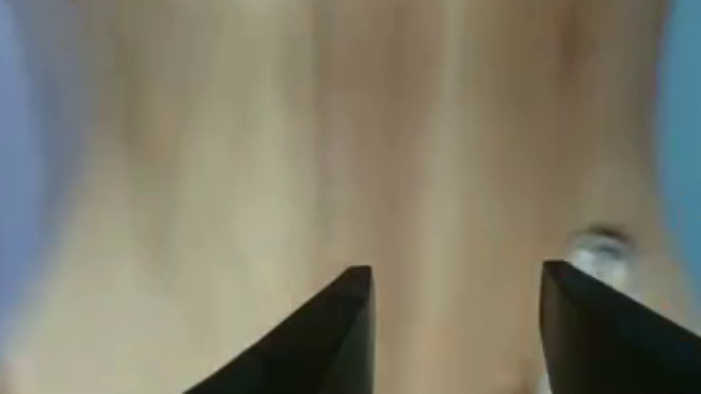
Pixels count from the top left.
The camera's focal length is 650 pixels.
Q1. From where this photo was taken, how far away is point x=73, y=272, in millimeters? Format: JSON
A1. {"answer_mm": 200}

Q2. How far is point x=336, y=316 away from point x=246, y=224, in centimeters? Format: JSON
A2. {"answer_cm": 11.2}

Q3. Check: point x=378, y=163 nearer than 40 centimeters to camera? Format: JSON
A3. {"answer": true}

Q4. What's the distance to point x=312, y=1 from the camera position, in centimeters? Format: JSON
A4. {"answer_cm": 16.9}

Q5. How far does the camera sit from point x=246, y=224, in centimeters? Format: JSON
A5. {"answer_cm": 19.3}

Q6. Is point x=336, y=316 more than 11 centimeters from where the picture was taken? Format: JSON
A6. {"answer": false}

